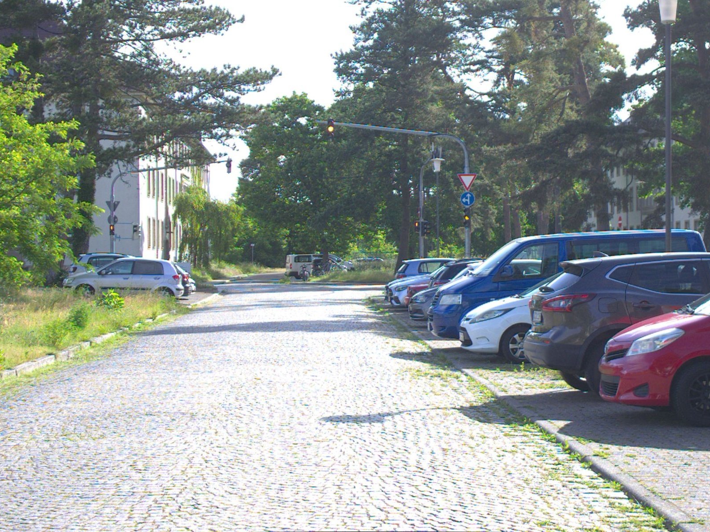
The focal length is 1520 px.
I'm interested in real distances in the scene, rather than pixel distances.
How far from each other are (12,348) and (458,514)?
50.8 ft

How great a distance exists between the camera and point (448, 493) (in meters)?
10.0

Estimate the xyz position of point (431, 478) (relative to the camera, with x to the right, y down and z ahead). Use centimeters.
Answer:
(53, 146, 1052)

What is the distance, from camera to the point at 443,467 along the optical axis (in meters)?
11.1

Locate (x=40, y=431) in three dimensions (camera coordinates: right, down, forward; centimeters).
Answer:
(-284, 148, 1375)

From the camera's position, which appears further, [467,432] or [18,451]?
[467,432]

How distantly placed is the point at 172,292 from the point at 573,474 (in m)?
35.1

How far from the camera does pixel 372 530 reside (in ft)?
28.1

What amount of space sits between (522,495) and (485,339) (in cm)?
1286

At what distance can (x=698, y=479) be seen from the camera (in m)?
10.8

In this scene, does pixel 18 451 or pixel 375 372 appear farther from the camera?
pixel 375 372

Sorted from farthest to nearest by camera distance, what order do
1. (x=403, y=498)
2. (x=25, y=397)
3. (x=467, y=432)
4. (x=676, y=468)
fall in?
1. (x=25, y=397)
2. (x=467, y=432)
3. (x=676, y=468)
4. (x=403, y=498)

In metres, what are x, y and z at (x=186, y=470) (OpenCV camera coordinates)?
(-1.21, 1.46, 10.94)

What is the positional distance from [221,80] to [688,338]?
57.0 m

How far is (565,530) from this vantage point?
8.73 m

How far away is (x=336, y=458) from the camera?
11.7 meters

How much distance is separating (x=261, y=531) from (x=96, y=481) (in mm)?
2397

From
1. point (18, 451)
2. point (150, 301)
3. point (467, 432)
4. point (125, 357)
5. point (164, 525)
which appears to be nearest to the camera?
point (164, 525)

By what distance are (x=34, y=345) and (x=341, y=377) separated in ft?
20.9

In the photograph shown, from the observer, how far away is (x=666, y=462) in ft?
38.6

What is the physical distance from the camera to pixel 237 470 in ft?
35.9

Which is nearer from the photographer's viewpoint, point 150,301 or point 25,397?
point 25,397

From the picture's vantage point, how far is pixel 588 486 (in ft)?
35.0
